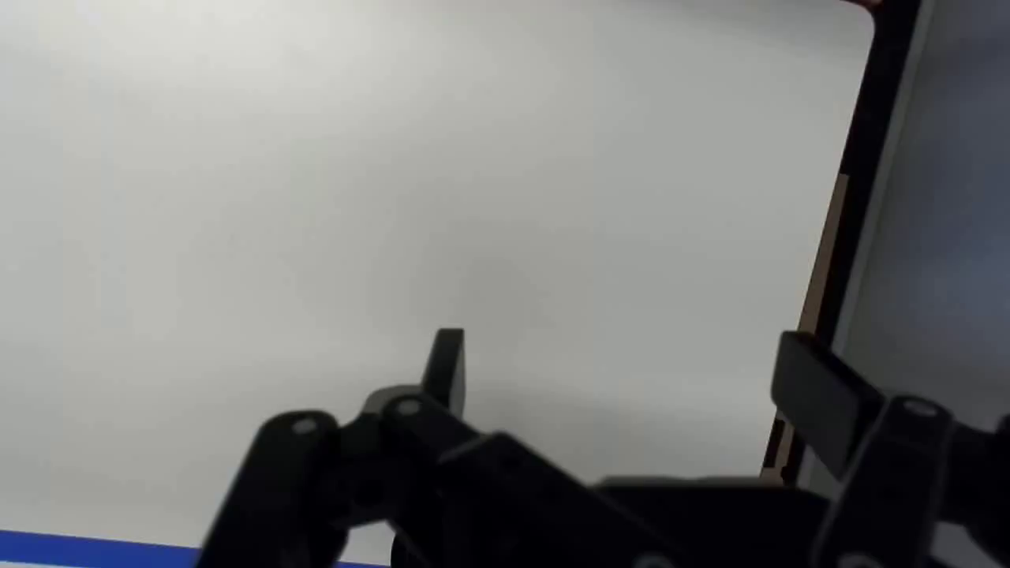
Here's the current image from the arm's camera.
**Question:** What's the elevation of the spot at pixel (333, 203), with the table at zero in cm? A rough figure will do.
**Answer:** 0 centimeters.

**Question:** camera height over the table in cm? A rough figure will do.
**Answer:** 43 centimeters.

